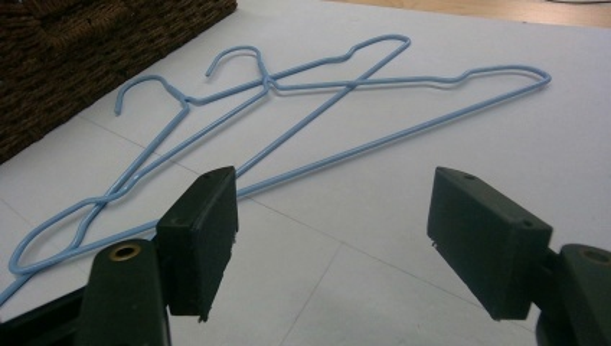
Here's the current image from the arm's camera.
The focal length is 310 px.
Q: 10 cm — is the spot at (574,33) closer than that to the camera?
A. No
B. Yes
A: A.
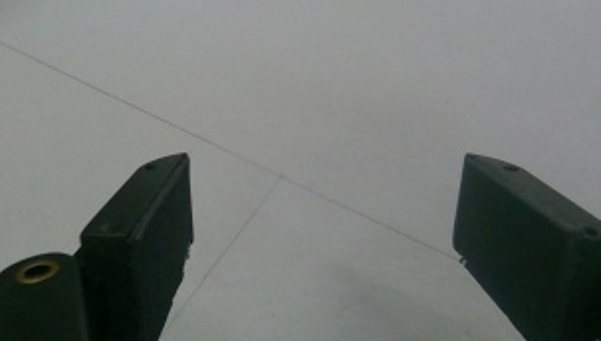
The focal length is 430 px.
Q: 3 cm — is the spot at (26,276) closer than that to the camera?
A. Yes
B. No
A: B.
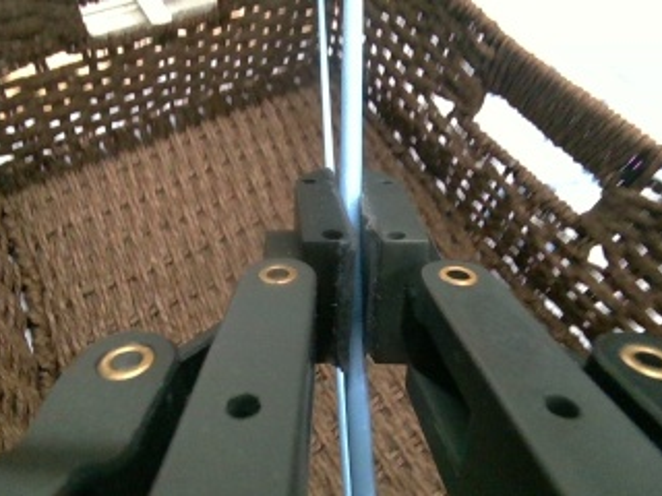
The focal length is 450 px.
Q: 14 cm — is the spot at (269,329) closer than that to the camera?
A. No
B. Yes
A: B.
